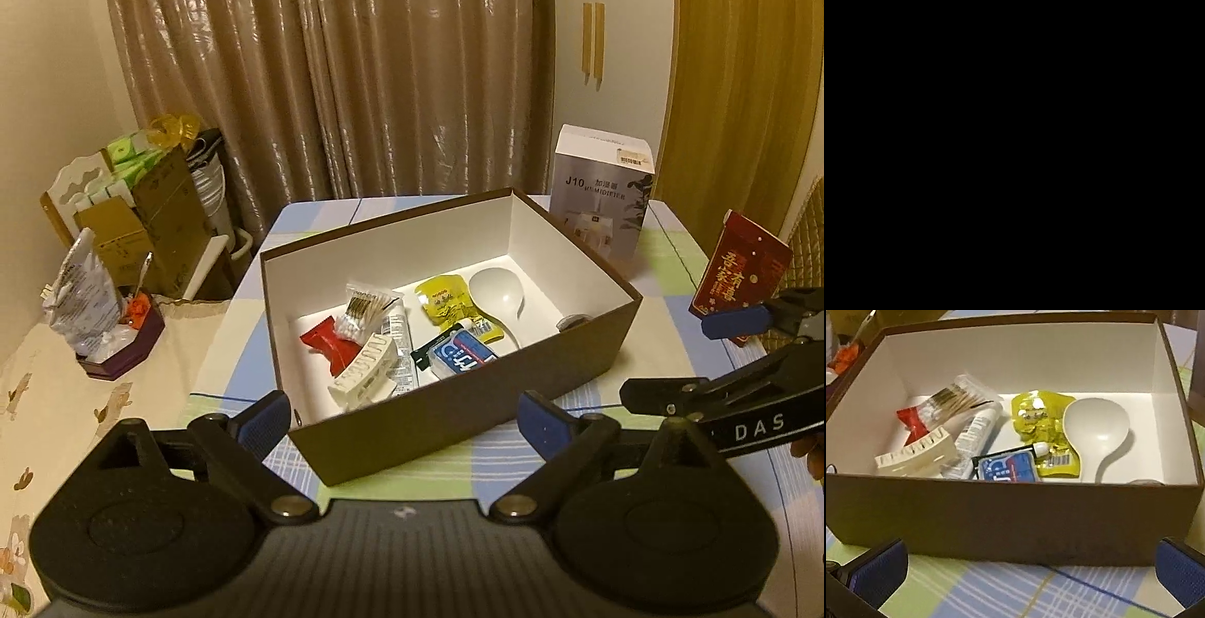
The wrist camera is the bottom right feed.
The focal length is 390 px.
how far away is the checked tablecloth at (1008, 604) from the camera in this shot
(in centimeters) Just the number.
33.2
Who's farther from the camera here, the surface at (827, 507) or the surface at (989, 428)?
surface at (989, 428)
Please tell me the depth of the surface at (899, 564) as seen from the camera. (in centimeters) Just the number.
12.5
Looking at this photo, what's the depth of the surface at (919, 582)? (in centimeters) Just the number.
35.7
I'd like the distance from the camera to the surface at (1183, 317). (in centimeters) Just the number.
143.4
Say the depth of the surface at (1129, 598). (in centimeters) Just the number.
31.7
Is the surface at (890, 392) more than 100 centimetres from where the picture was taken? Return a boolean.
False
